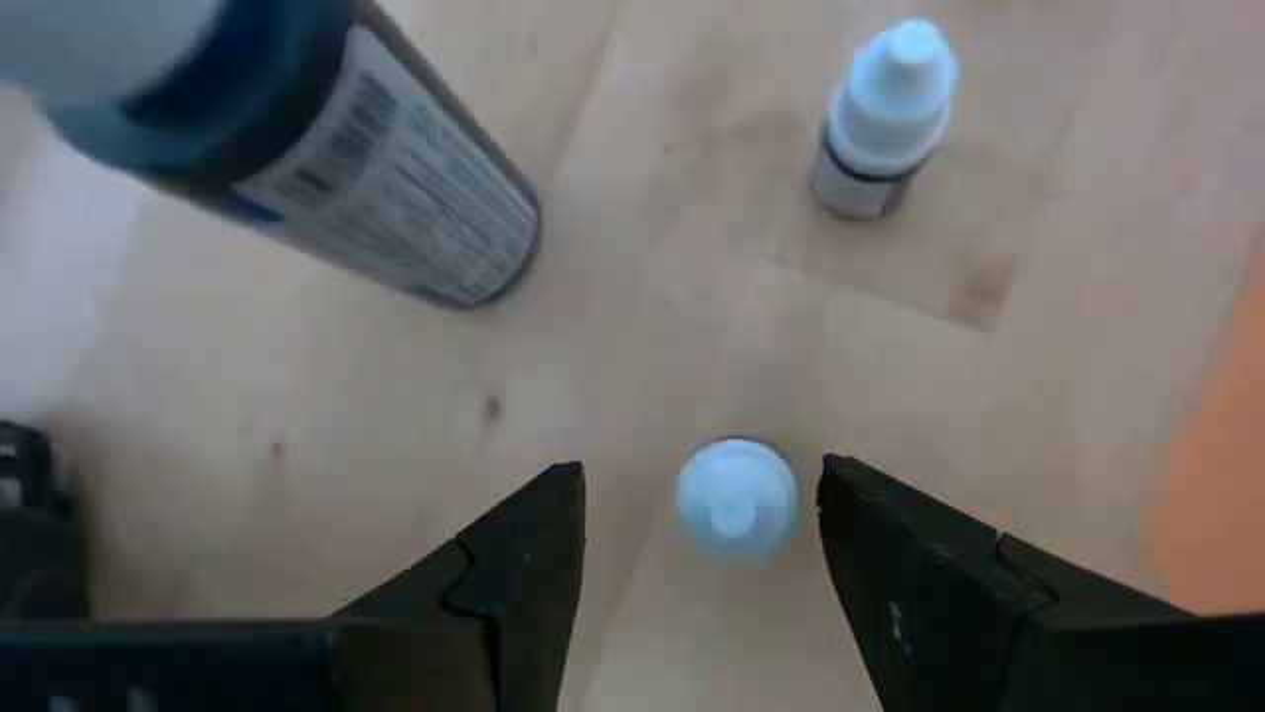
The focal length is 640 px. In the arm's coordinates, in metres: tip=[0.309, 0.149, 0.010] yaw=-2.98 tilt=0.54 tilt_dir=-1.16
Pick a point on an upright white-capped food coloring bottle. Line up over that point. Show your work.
Upright white-capped food coloring bottle: at (738, 497)
Where the gripper would land: (697, 474)
Offset right in the image ≈ 0.007 m
Offset up in the image ≈ -0.003 m
Image right, in the arm's axes = (cos(yaw), sin(yaw)) = (cos(-2.98), sin(-2.98)) = (-0.987, -0.161)
Image up, in the arm's axes = (-sin(yaw), cos(yaw)) = (0.161, -0.987)
Move = offset right · image right + offset up · image up = 0.007 · (-0.987, -0.161) + (-0.003) · (0.161, -0.987) = (-0.007, 0.002) m
Goal = tip + move = (0.309, 0.149) + (-0.007, 0.002) = (0.302, 0.151) m
Distance to move = √((-0.007)² + 0.002²) = 0.007 m
Lined up already (within 0.02 m)? 0.007 < 0.02, so yes
